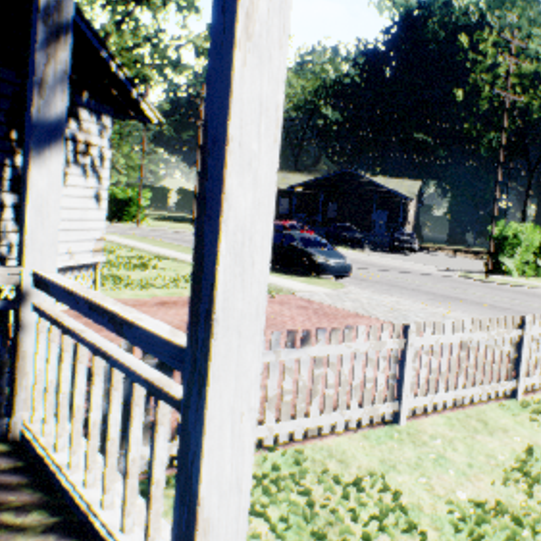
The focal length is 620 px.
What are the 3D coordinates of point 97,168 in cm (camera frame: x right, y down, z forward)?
(-367, -228, 1467)

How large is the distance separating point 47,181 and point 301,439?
420cm

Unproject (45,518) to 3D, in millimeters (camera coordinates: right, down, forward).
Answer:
(-1049, 1204, 3316)

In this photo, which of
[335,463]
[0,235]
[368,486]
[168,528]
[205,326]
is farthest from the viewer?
[0,235]

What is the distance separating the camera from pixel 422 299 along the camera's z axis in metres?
19.6

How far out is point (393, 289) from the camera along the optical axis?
21858 millimetres

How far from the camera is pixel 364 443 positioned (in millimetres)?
7041

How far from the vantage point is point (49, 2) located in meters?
4.06

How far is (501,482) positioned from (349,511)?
1.78 meters

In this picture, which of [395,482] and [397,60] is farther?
[397,60]

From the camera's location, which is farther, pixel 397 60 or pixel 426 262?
pixel 397 60

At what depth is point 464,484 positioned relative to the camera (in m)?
6.01

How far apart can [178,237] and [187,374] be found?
39243 mm

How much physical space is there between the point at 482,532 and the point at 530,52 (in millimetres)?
71226

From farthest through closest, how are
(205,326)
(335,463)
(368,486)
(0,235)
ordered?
(0,235) > (335,463) > (368,486) > (205,326)

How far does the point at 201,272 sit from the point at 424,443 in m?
5.71

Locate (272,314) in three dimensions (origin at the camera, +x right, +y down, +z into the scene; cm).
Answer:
(15, 106, 1519)

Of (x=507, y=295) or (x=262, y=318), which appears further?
(x=507, y=295)

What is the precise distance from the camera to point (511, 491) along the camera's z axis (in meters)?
5.84

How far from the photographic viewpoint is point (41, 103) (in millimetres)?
4121

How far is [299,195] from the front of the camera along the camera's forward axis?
2465 inches

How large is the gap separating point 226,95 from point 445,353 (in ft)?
22.2

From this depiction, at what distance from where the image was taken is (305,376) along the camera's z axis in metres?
6.90
